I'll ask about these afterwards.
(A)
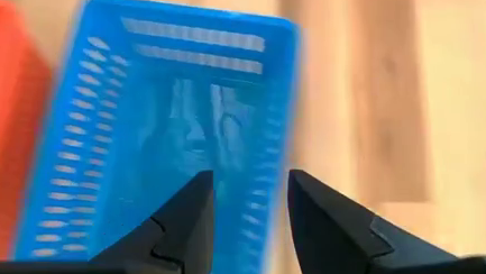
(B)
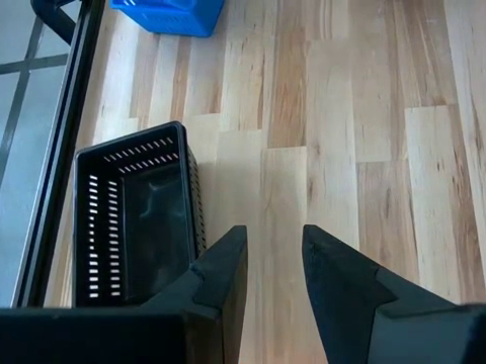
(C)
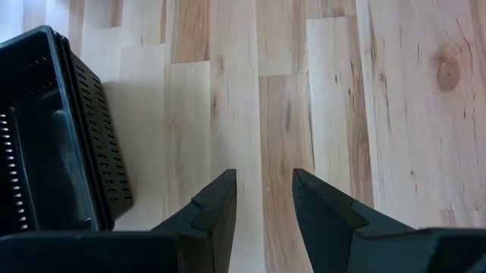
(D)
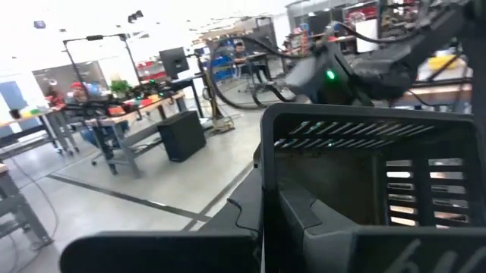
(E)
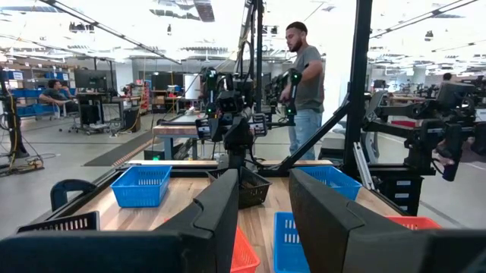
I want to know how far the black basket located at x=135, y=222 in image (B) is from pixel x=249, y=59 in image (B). Approximately 0.206 m
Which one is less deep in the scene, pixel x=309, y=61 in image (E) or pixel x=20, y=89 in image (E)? Pixel x=309, y=61 in image (E)
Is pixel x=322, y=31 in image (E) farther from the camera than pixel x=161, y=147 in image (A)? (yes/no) Yes
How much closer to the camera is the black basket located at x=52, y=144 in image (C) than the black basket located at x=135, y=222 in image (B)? 0.102 m
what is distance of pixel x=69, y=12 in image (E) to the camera Approximately 3.887 m
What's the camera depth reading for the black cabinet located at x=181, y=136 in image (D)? Approximately 3.271 m
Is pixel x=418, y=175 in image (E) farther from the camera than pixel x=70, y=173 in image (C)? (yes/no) Yes
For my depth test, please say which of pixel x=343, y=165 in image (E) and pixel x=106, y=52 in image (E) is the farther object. Pixel x=106, y=52 in image (E)
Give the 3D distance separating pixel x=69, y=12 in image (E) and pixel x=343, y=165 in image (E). Approximately 4.881 m
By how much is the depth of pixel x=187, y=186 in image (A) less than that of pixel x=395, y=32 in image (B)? 0.218 m
